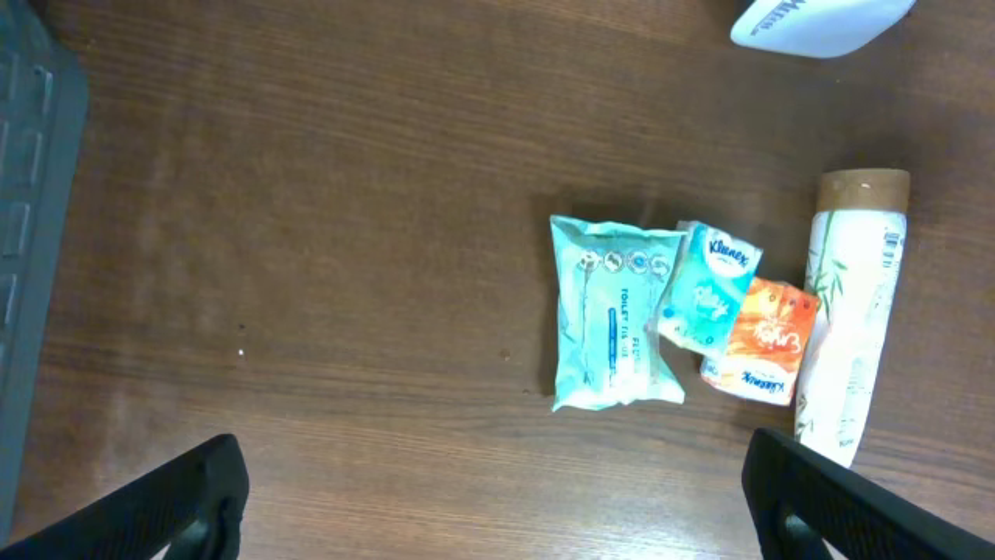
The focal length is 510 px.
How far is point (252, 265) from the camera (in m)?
0.310
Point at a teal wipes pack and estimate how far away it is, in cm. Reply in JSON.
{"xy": [613, 255], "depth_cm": 30.1}
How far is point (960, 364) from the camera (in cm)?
37.0
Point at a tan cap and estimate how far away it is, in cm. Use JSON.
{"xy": [855, 189], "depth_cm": 31.6}
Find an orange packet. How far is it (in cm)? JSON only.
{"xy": [754, 372], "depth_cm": 31.9}
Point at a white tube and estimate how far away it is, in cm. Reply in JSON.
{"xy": [858, 224], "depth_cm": 30.7}
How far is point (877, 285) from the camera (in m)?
0.308
